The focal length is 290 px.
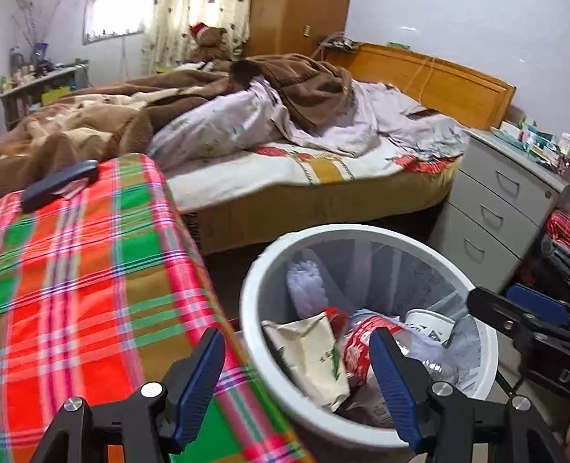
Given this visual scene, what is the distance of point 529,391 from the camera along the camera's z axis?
57.6cm

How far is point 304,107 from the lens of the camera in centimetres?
91.7

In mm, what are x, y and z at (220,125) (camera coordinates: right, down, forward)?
(-162, -266, 675)

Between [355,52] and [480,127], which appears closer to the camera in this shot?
[480,127]

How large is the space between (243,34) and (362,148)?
206.5cm

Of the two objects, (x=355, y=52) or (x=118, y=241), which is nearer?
(x=118, y=241)

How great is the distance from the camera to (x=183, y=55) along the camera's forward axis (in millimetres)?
2102

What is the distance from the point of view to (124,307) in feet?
0.69

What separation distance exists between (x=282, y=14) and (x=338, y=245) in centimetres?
202.7

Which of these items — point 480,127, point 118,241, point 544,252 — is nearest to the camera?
point 118,241

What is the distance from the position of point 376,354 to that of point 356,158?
801 millimetres

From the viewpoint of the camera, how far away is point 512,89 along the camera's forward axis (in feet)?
2.80

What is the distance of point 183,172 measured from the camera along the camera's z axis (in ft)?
2.11

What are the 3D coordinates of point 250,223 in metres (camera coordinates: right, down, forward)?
(-0.081, -0.020, 0.673)

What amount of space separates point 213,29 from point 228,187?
7.405ft

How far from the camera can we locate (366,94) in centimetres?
108.6

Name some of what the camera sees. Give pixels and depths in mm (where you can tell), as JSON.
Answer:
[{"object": "paper bag", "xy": [312, 353], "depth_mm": 241}, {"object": "plaid table", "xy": [45, 281]}]

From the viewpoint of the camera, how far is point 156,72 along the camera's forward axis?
2022 mm
